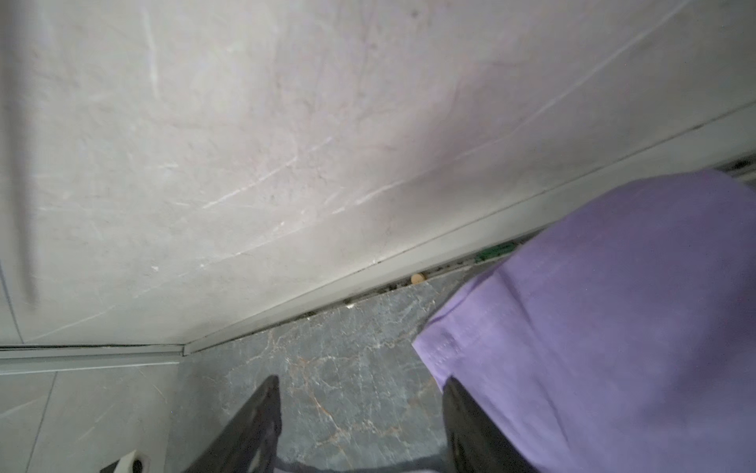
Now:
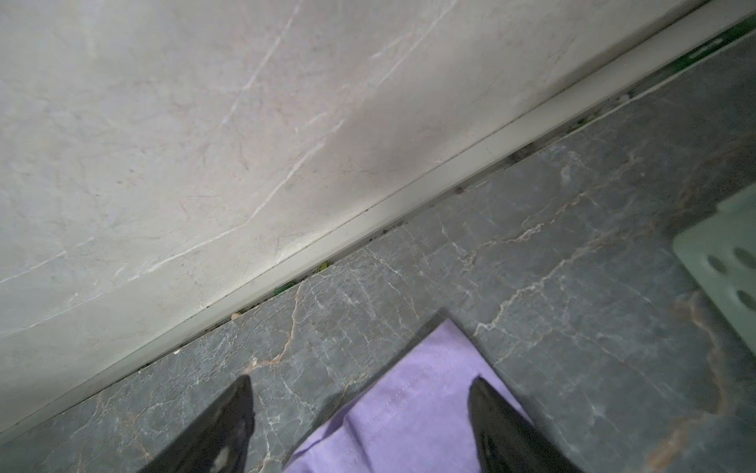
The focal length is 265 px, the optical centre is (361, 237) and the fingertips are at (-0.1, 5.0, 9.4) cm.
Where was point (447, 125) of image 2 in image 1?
out of view
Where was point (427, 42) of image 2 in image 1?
out of view
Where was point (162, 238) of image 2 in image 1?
[399, 149]
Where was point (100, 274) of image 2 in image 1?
[312, 199]
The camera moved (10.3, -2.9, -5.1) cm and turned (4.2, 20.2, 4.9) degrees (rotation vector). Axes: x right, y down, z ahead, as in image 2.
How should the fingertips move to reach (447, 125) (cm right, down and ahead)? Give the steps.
In image 1: out of view, so can't triangulate
Depth ≈ 18.1 cm
Right of the camera ≈ 5.9 cm
Down from the camera ≈ -7.2 cm
Offset = (right, down, depth) − fingertips = (5.9, -7.2, 18.1) − (-0.1, 5.0, 9.4) = (6.0, -12.2, 8.7) cm
If I closed now, would that point be between the fingertips? no
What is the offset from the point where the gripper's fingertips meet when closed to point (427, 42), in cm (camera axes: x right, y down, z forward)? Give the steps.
In image 1: out of view, so can't triangulate
Depth ≈ 12.7 cm
Right of the camera ≈ 3.2 cm
Down from the camera ≈ -8.7 cm
Offset = (right, down, depth) − fingertips = (3.2, -8.7, 12.7) − (-0.1, 5.0, 9.4) = (3.3, -13.7, 3.3) cm
If I closed now, would that point be between the fingertips? no
